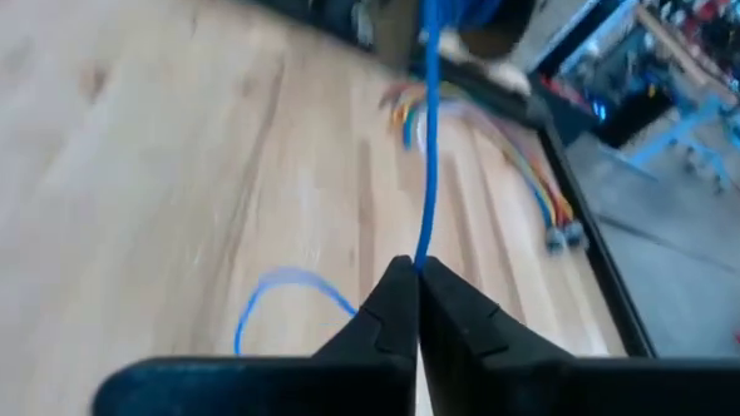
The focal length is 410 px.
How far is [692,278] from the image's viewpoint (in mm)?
2414

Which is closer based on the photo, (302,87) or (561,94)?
(302,87)

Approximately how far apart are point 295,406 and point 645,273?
267.3cm

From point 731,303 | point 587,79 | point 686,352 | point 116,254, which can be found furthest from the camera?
point 587,79

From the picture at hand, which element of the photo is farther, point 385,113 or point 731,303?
point 731,303

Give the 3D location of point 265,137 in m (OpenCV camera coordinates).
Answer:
(-0.094, -0.064, 0.363)

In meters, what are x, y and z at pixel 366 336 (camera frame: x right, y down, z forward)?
(0.000, 0.020, 0.062)

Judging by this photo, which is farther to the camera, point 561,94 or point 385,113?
point 561,94

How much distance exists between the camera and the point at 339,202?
35.8cm

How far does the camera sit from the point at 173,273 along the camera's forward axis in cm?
25.7

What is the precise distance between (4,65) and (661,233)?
10.474 feet

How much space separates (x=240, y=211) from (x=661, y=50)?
142.69 inches

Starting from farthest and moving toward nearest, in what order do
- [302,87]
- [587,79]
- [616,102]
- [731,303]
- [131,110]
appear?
1. [587,79]
2. [616,102]
3. [731,303]
4. [302,87]
5. [131,110]

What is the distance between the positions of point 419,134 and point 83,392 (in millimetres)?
384

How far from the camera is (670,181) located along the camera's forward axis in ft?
10.653

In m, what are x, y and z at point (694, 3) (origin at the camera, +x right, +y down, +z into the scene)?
(2.525, -1.597, 3.030)

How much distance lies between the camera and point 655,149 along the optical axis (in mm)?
2988

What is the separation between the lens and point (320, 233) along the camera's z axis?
0.328 metres

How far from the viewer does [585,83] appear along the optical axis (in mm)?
3234

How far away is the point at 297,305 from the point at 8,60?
272 millimetres

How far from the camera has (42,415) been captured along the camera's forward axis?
0.192 meters

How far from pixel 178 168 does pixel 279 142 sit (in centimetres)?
9.3

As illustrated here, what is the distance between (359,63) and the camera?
51.3cm
